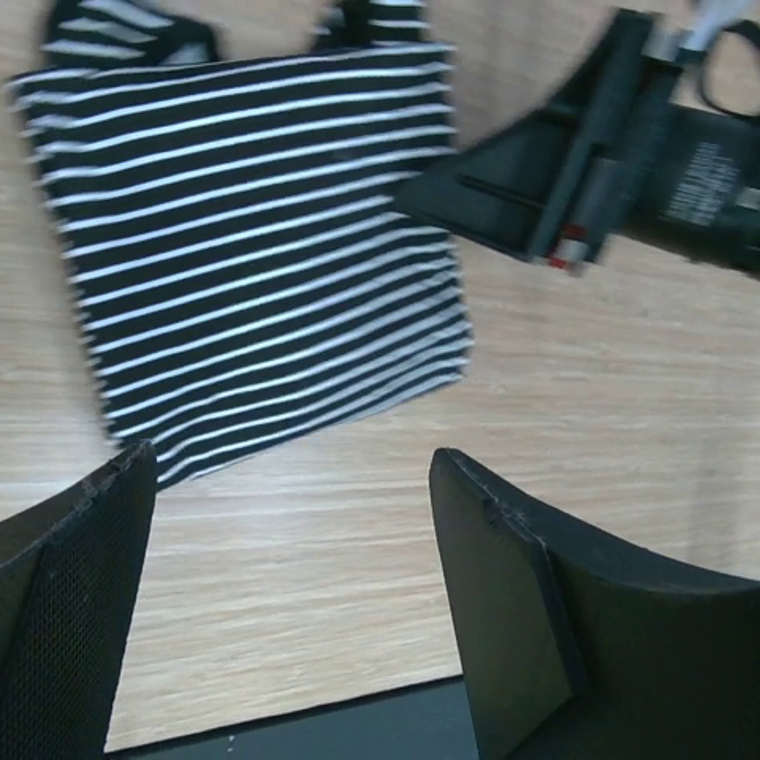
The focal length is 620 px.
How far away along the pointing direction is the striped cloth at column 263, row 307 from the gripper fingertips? 5.3 inches
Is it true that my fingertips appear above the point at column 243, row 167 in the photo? No
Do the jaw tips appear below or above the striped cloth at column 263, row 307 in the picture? Below
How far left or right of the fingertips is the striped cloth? Left by 0.7 inches
